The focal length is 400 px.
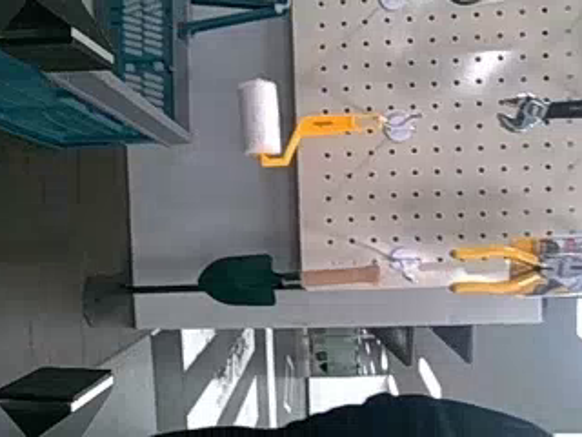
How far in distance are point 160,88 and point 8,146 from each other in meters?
0.157

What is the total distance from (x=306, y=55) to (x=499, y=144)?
28.2cm

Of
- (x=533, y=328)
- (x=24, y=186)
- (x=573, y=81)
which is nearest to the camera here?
(x=24, y=186)

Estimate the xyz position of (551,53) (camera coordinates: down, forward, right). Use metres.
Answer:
(-0.216, 0.496, 0.341)

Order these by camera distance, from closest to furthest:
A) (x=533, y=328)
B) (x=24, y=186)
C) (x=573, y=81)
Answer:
1. (x=24, y=186)
2. (x=573, y=81)
3. (x=533, y=328)

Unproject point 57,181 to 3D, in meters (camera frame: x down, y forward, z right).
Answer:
(-0.041, 0.447, -0.259)

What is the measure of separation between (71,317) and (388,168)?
1.402ft

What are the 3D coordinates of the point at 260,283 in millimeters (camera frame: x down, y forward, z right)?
(73, 444, -33)

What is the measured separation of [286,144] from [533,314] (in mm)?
422

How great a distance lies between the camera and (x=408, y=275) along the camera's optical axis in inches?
20.42

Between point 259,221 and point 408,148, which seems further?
point 259,221

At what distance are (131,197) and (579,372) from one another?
309.0 cm

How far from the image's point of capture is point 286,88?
22.14 inches

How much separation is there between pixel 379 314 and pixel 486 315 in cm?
15.1

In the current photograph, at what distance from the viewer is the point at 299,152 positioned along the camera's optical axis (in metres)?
0.532

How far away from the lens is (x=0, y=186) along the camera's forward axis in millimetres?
370

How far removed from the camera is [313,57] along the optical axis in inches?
20.80

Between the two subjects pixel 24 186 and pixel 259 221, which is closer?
pixel 24 186

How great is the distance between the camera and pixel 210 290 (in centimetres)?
46.4

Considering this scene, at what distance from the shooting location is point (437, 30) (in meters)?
0.510

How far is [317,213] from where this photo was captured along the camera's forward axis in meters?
0.531

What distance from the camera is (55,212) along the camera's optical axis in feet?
1.453

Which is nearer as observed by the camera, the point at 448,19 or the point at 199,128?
the point at 448,19
